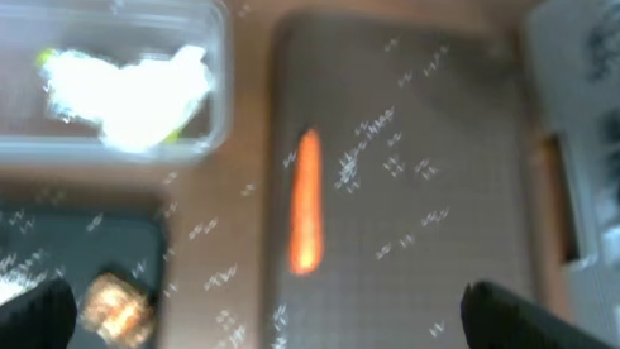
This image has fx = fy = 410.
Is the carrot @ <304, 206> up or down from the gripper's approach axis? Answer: down
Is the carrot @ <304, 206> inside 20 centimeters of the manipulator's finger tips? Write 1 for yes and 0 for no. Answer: 0
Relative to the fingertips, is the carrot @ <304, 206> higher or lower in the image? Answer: higher
